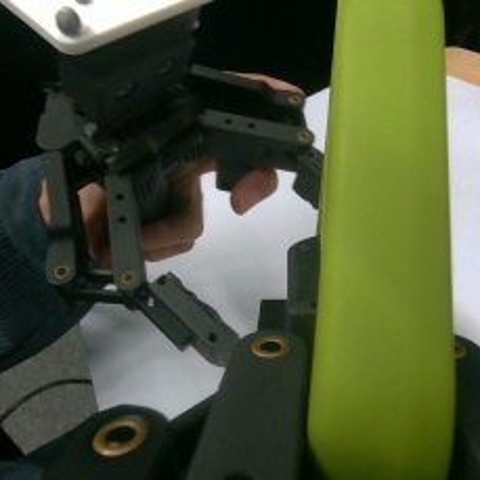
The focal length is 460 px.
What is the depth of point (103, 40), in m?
0.147
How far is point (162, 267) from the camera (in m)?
0.437
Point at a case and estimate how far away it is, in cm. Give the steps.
Pixel: (382, 252)
Edge pixels: (321, 251), (449, 251)
Apparent span = 449 − 321 = 128 px
Physical span ≈ 1.8 cm
Distance from the camera = focal length × physical span ÷ apparent span = 460 × 1.8 ÷ 128 = 6.5 cm
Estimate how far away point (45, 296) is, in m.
0.281
